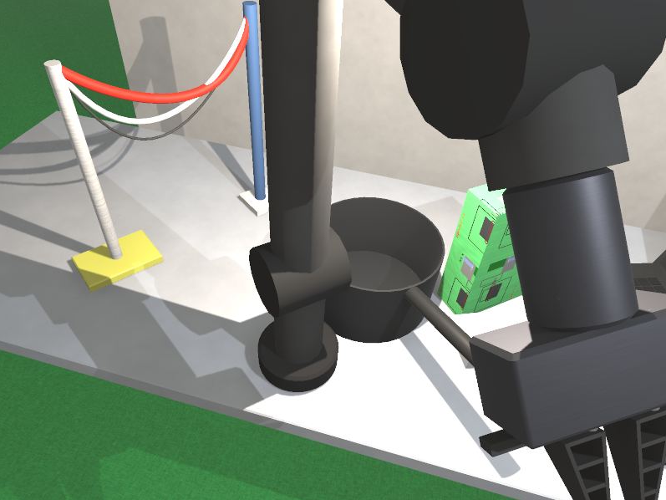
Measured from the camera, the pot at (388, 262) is 84.1 cm away.
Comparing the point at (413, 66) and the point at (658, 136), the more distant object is the point at (658, 136).
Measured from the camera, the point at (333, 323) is 71.7 cm away.
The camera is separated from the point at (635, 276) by 84.0 cm.
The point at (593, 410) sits 22.7 cm from the camera.
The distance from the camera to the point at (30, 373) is 142.2 cm.
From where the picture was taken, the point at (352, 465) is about 128.4 cm away.
